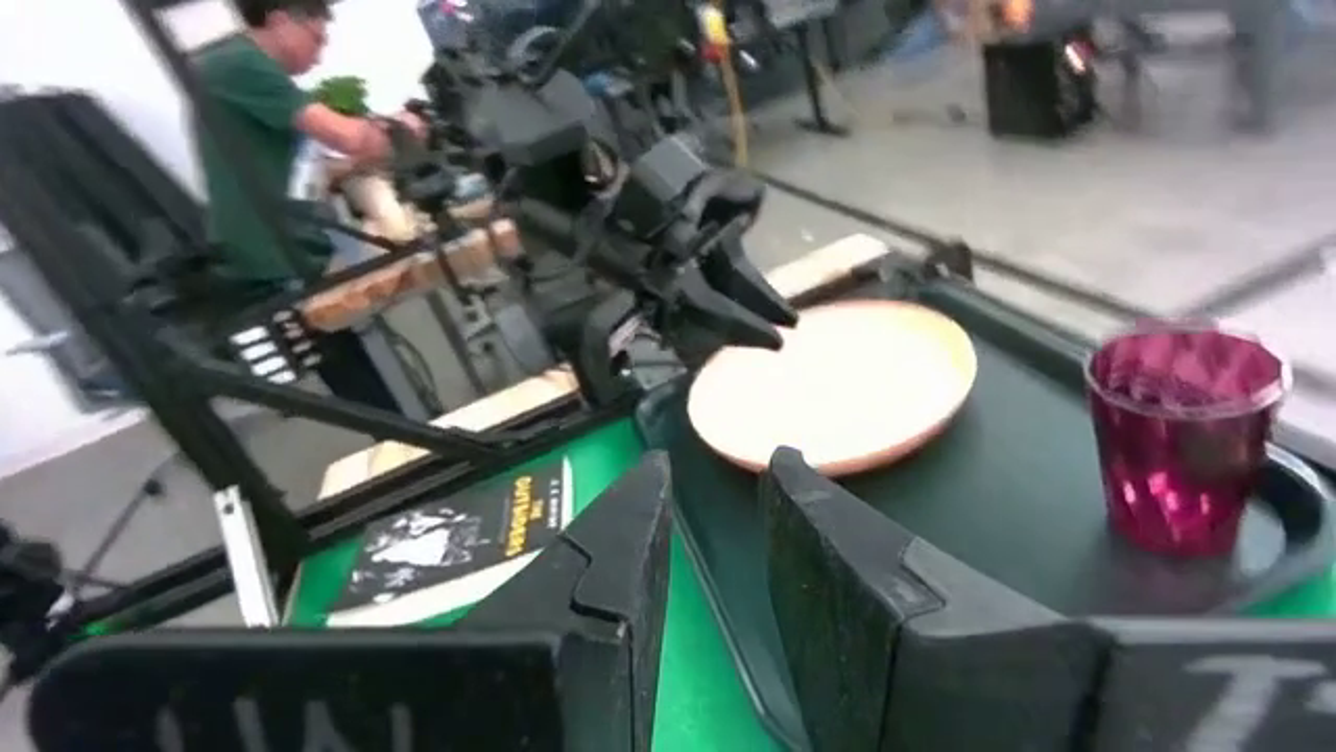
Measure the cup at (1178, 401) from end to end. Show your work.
Real span ≈ 13.5 cm
Edges: (1131, 542), (1205, 324)
Span in the image = √((1205 − 1131)² + (542 − 324)²) = 230 px
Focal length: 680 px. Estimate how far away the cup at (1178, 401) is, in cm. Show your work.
Depth = focal length × real span ÷ span in the image = 680 × 13.5 ÷ 230 = 39.9 cm
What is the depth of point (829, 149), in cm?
438.6
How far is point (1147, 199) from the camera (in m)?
2.549
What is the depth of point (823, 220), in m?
3.425
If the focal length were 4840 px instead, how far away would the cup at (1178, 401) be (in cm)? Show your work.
Depth = focal length × real span ÷ span in the image = 4840 × 13.5 ÷ 230 = 284.1 cm
